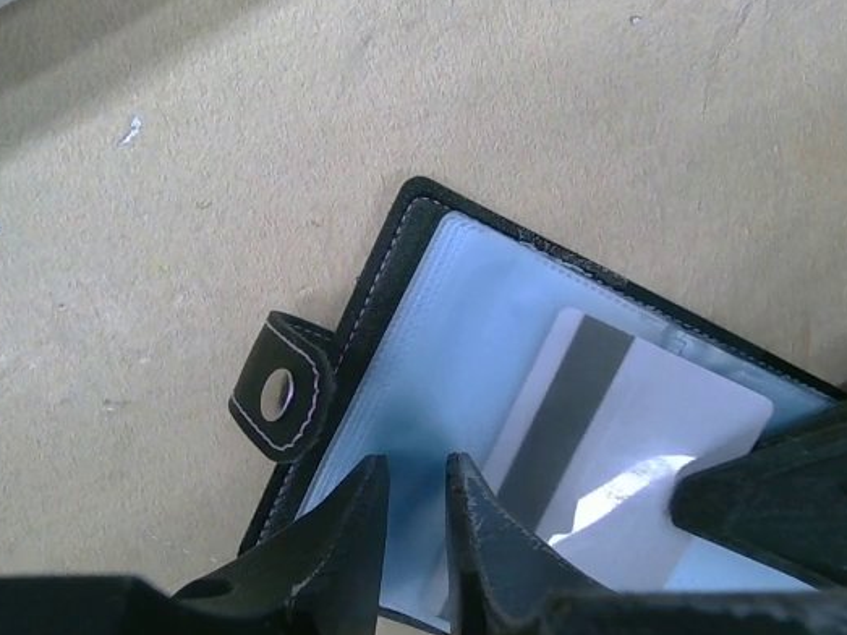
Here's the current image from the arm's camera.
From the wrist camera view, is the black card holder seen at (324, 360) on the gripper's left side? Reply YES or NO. YES
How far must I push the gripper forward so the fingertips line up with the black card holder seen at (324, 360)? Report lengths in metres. 0.007 metres
